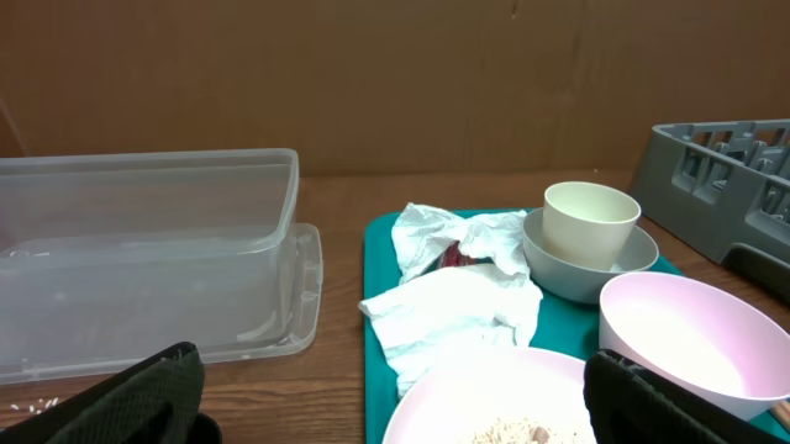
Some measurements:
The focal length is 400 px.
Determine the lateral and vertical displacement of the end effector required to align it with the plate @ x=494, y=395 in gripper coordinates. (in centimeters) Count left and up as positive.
[-6.8, -15.4]
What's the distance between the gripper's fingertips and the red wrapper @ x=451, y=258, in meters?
0.301
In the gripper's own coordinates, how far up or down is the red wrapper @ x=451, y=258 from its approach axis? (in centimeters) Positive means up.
-13.1
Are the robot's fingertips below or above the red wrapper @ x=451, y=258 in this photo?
below
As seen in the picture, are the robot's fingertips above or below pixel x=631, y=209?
below
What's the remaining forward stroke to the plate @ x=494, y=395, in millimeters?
124
